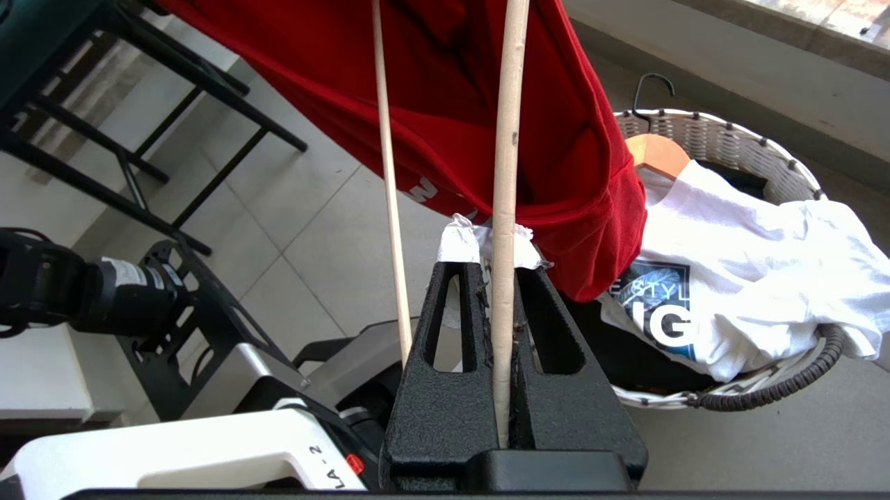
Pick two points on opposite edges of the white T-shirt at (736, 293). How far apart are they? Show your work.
Real span ≈ 19.5 cm
Edges: (706, 374), (770, 203)
Apparent span = √((770 - 706)² + (374 - 203)²) = 183 px
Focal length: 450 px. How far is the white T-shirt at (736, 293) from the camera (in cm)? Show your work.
Distance from the camera = focal length × real span / apparent span = 450 × 19.5 / 183 = 48.0 cm
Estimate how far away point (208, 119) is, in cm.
147.1
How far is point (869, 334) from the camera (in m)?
0.407
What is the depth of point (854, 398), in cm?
66.7
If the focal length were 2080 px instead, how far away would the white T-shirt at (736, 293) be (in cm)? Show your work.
Distance from the camera = focal length × real span / apparent span = 2080 × 19.5 / 183 = 221.6 cm
